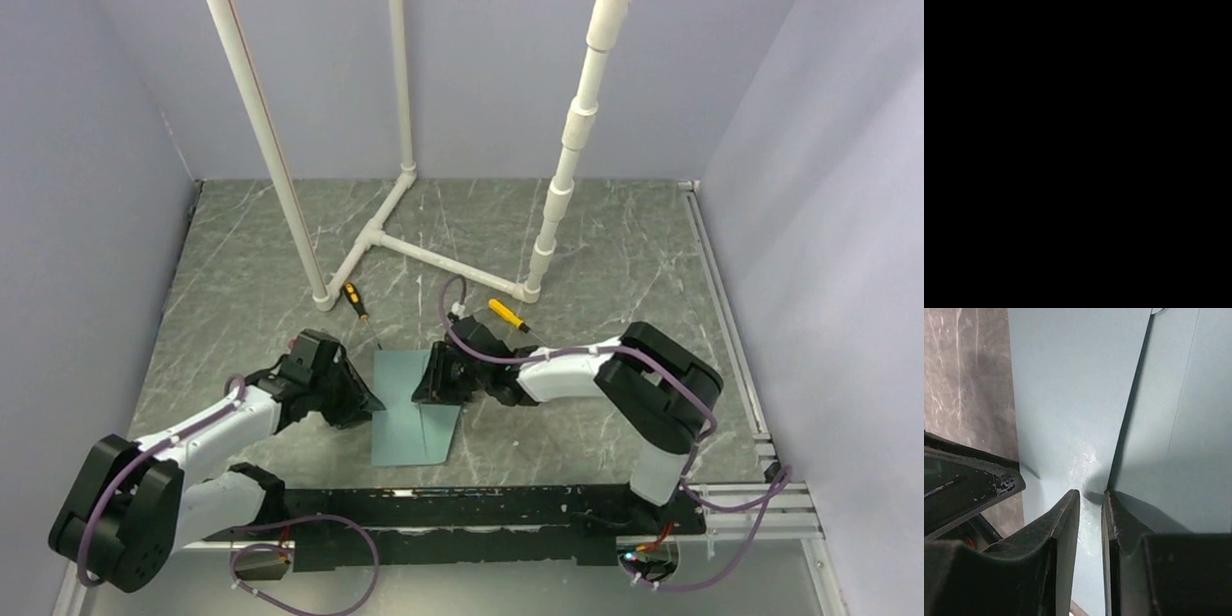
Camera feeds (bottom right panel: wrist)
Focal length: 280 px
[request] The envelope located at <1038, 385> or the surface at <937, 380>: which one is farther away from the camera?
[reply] the surface at <937, 380>
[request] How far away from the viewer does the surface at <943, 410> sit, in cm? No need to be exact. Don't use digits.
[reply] thirty-one centimetres
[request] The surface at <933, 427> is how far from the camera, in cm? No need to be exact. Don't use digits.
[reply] thirty-six centimetres
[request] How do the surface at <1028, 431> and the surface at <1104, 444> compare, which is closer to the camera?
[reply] the surface at <1104, 444>
